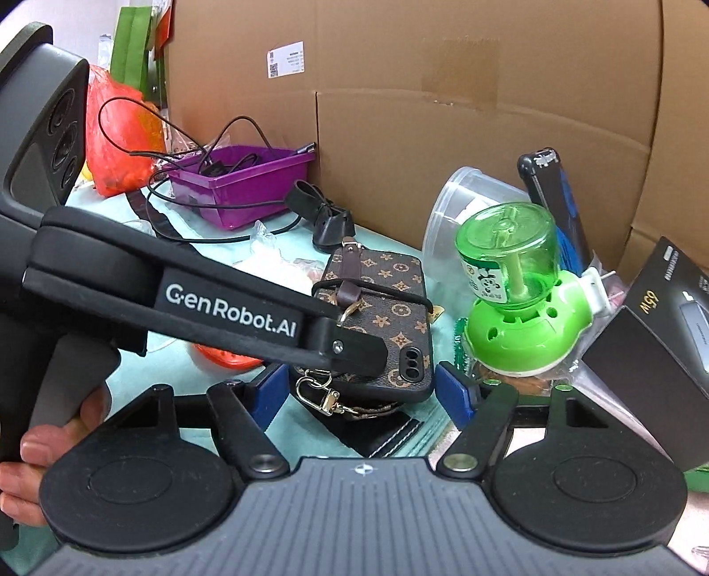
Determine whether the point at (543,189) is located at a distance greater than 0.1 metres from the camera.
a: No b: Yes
b
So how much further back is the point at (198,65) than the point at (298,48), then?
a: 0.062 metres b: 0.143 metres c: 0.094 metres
b
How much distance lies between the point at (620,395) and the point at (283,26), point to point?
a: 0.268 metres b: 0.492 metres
b
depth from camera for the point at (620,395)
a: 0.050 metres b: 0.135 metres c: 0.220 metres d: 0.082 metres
b
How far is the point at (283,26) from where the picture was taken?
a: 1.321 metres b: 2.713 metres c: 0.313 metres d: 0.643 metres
c
